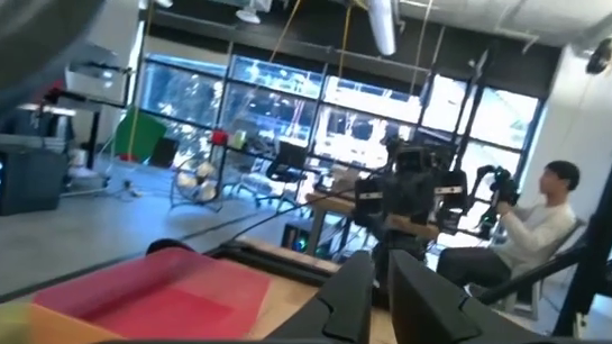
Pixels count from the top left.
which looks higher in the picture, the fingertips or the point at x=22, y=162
The point at x=22, y=162 is higher in the picture.
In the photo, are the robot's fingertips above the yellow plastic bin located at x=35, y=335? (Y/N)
Y.
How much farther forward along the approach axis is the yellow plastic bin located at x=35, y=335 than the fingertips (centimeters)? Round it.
The yellow plastic bin located at x=35, y=335 is 20 cm ahead.
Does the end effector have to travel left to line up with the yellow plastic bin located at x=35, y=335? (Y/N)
Y.
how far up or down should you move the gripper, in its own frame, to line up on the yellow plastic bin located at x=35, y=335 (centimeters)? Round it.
In gripper coordinates, the vertical correction needed to align with the yellow plastic bin located at x=35, y=335 is 19 cm down.
